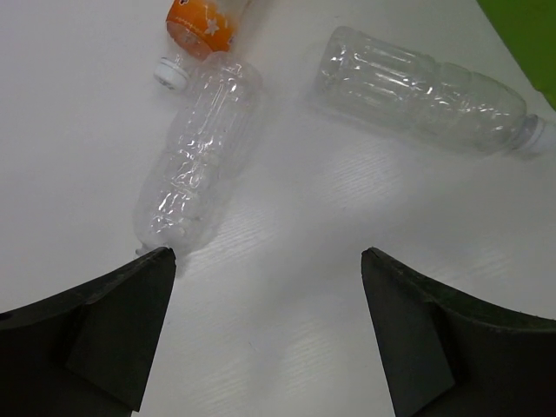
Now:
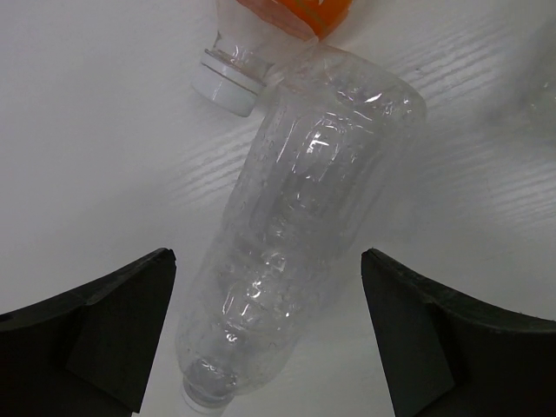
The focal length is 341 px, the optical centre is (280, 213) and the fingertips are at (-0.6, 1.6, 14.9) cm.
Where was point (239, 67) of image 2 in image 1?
[178, 65]
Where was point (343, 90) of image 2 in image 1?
[225, 70]
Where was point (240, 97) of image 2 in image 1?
[179, 79]
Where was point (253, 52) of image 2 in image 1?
[185, 60]
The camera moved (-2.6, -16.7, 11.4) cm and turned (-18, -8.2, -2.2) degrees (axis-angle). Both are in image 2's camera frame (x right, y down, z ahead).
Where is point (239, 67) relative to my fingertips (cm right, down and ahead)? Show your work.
Match in image 1: (178, 65)
Lens distortion: small
Corrected for the turn = (178, 65) rotated by (18, 8.2, 2.2) degrees = (222, -83)
Disparity in y = -83 - 67 = -150 px
Pixels from centre = -83 - 213 = -296 px
Depth = (focal length * move down - pixels from centre * move ahead) / disparity = (341 * (-16.7) - (-296) * 11.4) / (-150) = (-5694.7 - (-3374.4)) / (-150) = -2320.3 / (-150) = 15.5 cm
Right of the camera = (x - centre x) * depth / focal length = (239 - 280) * 15.5 / 341 = -1.9 cm
Down from the camera = (y - centre y) * depth / focal length = (67 - 213) * 15.5 / 341 = -6.6 cm
From the fingertips = (right, down, depth) - fingertips = (-1.9, -6.6, 15.5) - (-0.6, 1.6, 14.9) = (-1.3, -8.2, 0.6) cm
Would closing now pinch that exact spot? no
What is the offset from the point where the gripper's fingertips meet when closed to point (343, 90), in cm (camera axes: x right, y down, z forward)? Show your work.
Match in image 1: (225, 70)
Lens distortion: small
Corrected for the turn = (225, 70) rotated by (18, 8.2, 2.2) degrees = (277, -79)
Disparity in y = -79 - 90 = -169 px
Pixels from centre = -79 - 213 = -292 px
Depth = (focal length * move down - pixels from centre * move ahead) / disparity = (341 * (-16.7) - (-292) * 11.4) / (-169) = (-5694.7 - (-3328.8)) / (-169) = -2365.9 / (-169) = 14.0 cm
Right of the camera = (x - centre x) * depth / focal length = (343 - 280) * 14.0 / 341 = 2.6 cm
Down from the camera = (y - centre y) * depth / focal length = (90 - 213) * 14.0 / 341 = -5.0 cm
From the fingertips = (right, down, depth) - fingertips = (2.6, -5.0, 14.0) - (-0.6, 1.6, 14.9) = (3.2, -6.6, -0.9) cm
Would closing now pinch that exact spot? no
